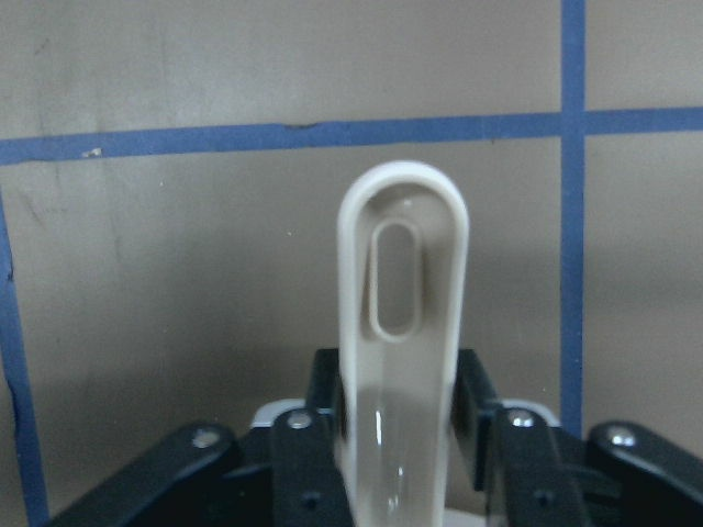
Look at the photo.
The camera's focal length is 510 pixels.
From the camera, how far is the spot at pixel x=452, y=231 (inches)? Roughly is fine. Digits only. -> 5
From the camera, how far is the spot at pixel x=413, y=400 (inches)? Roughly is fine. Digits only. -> 6
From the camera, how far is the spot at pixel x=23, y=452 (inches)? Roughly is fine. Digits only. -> 8
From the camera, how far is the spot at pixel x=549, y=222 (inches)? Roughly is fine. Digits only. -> 8
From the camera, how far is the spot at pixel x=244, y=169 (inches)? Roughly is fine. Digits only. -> 8
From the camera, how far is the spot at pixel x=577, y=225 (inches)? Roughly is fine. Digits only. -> 8
